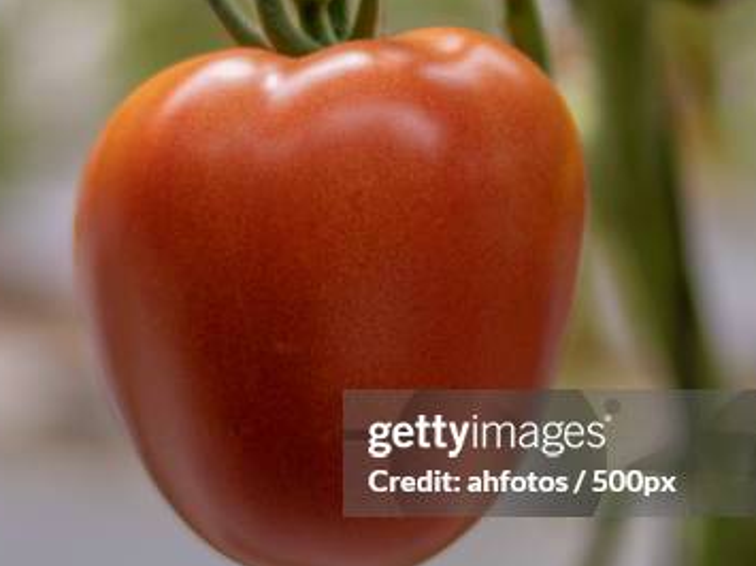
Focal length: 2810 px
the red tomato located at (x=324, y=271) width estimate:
6.6cm
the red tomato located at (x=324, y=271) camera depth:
36.6cm
